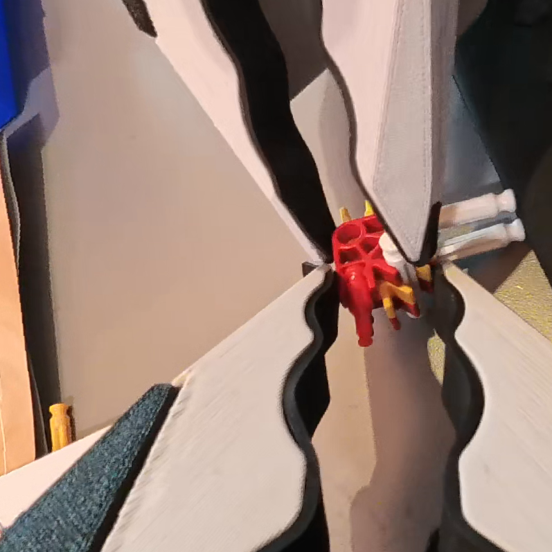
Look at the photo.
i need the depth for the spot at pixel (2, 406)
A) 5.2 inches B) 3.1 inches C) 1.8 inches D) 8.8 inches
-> D) 8.8 inches
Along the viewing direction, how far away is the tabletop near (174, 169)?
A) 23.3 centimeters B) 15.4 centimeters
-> A) 23.3 centimeters
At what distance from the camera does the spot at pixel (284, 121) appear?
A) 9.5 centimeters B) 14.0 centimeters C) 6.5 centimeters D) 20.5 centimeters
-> B) 14.0 centimeters
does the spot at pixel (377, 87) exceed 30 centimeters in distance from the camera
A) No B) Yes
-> A) No
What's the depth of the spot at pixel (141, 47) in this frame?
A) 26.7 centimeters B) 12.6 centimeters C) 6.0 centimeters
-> A) 26.7 centimeters
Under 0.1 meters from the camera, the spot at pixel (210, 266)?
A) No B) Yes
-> A) No
